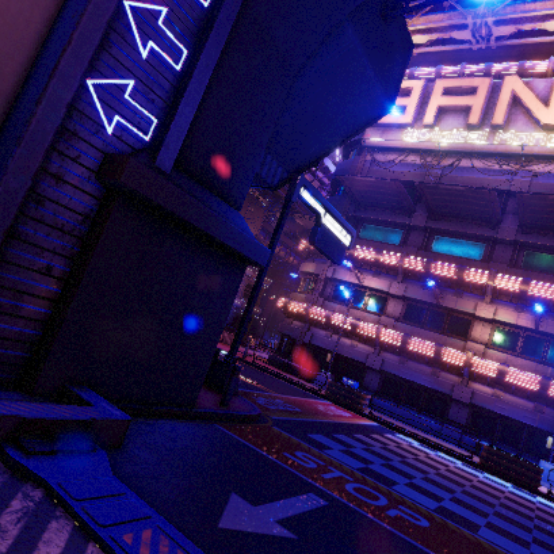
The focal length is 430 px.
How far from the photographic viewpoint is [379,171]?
30518mm

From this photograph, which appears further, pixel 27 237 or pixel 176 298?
pixel 176 298

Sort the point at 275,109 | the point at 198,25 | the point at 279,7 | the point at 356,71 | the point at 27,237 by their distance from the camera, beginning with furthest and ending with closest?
the point at 356,71 > the point at 275,109 > the point at 279,7 > the point at 198,25 > the point at 27,237

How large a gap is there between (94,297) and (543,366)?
23.2 m

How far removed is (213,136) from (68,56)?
3.41 meters

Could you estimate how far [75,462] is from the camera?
205 inches

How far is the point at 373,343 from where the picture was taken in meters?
27.5

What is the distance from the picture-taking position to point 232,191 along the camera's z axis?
31.8 feet

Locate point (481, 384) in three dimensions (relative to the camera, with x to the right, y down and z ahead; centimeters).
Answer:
(1084, 560, 2409)

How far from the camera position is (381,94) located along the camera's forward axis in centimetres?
1405

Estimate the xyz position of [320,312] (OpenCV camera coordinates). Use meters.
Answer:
(2.76, 2.20, 28.77)

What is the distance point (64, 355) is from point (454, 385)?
73.9 ft

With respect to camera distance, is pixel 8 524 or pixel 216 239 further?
pixel 216 239

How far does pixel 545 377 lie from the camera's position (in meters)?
22.0

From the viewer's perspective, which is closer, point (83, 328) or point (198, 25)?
point (83, 328)

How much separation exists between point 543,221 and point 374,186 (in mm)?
9154

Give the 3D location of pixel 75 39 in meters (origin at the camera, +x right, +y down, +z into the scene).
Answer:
(-2.88, -3.39, 5.84)

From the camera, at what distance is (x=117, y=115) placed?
6.87 metres

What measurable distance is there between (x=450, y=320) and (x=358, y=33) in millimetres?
18831

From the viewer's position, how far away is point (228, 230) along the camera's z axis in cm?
881

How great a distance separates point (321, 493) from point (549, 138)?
24.9 metres

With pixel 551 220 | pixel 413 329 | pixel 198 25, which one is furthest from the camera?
pixel 413 329

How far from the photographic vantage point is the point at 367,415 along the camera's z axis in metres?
22.2
